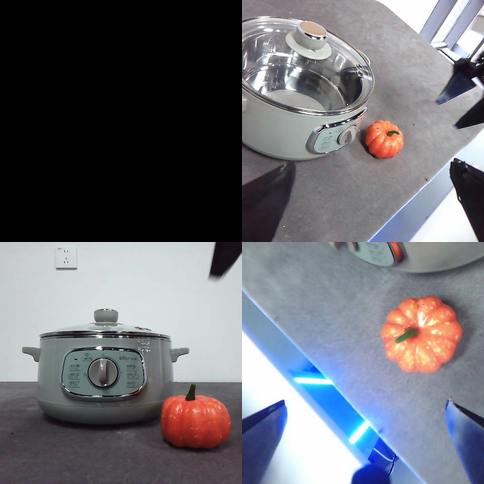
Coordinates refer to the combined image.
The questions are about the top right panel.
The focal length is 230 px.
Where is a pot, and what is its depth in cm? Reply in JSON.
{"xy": [284, 120], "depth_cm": 31.4}
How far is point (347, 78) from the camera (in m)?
0.474
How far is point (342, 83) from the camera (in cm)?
48.9
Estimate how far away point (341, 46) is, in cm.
47.1
